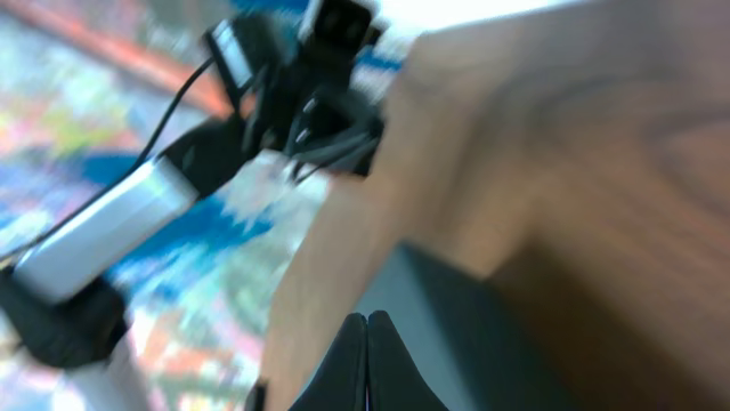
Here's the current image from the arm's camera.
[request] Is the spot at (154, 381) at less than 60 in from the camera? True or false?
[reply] True
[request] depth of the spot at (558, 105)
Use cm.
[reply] 30.5 cm
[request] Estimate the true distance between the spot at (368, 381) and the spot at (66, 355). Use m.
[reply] 0.446 m
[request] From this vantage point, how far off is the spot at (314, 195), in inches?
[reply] 39.8 in
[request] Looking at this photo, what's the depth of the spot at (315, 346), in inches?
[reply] 22.5 in
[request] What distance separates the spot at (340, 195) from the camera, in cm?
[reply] 85.6 cm
